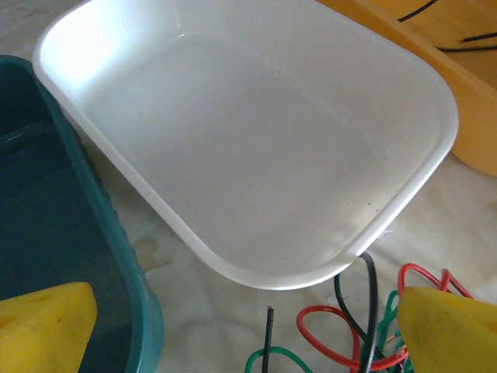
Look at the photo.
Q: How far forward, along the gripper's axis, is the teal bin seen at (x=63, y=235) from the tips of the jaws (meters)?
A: 0.10 meters.
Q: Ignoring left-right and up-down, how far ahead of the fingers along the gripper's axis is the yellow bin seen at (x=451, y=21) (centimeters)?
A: 23 centimeters.
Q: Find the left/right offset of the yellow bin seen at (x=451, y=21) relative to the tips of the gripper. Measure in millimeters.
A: Right 180 millimeters.
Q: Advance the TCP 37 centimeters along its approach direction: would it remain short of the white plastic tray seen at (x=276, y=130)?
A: No.
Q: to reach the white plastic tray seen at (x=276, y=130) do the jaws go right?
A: Yes.
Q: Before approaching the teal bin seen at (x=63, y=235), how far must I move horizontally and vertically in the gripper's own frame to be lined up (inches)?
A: Left 5 inches and down 2 inches.
